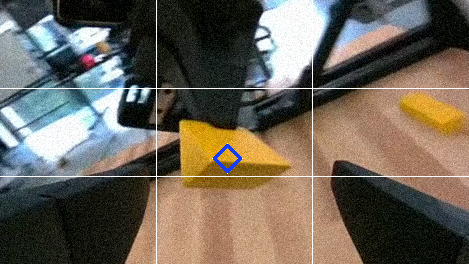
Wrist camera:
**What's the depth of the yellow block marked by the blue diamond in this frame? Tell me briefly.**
Roughly 10 cm from the viewpoint.

